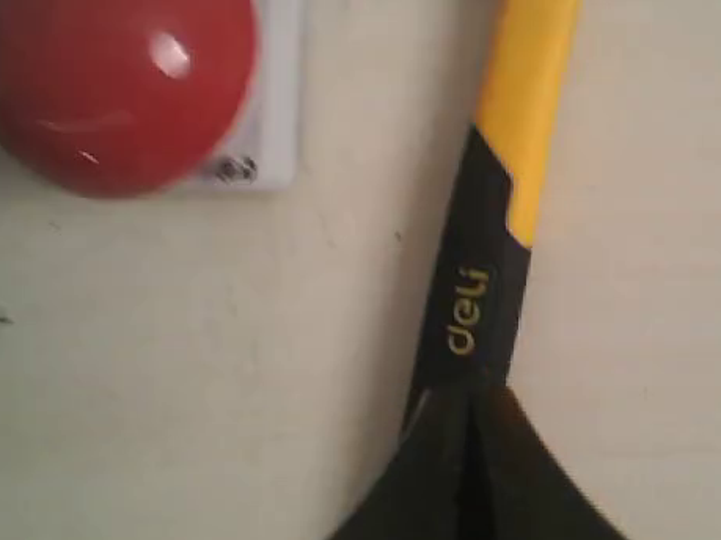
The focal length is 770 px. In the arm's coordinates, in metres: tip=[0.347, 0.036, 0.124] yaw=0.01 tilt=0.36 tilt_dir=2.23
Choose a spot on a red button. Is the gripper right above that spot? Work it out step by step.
Red button: pixel (113, 55)
Spot straight below the gripper: (552, 301)
Gap right in the image ≈ -0.124 m
Gap up in the image ≈ 0.074 m
Image right, in the arm's axes = (cos(yaw), sin(yaw)) = (cos(0.01), sin(0.01)) = (1.000, 0.010)
Image up, in the arm's axes = (-sin(yaw), cos(yaw)) = (-0.010, 1.000)
Move = gap right * image right + gap up * image up = -0.124 * (1.000, 0.010) + 0.074 * (-0.010, 1.000) = (-0.125, 0.073) m
Goal = tip + move = (0.347, 0.036) + (-0.125, 0.073) = (0.222, 0.109) m
Length of the move = sqrt((-0.125)^2 + 0.073^2) = 0.145 m
Lined up (within 0.02 m)? 0.145 >= 0.02, so no
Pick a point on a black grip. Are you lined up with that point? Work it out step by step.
Black grip: pixel (473, 310)
Spot straight below the gripper: (552, 301)
Gap right in the image ≈ -0.023 m
Gap up in the image ≈ 0.000 m
Image right, in the arm's axes = (cos(yaw), sin(yaw)) = (cos(0.01), sin(0.01)) = (1.000, 0.010)
Image up, in the arm's axes = (-sin(yaw), cos(yaw)) = (-0.010, 1.000)
Move = gap right * image right + gap up * image up = -0.023 * (1.000, 0.010) + 0.000 * (-0.010, 1.000) = (-0.023, 0.000) m
Goal = tip + move = (0.347, 0.036) + (-0.023, 0.000) = (0.324, 0.036) m
Length of the move = sqrt((-0.023)^2 + 0.000^2) = 0.023 m
Lined up (within 0.02 m)? 0.023 >= 0.02, so no
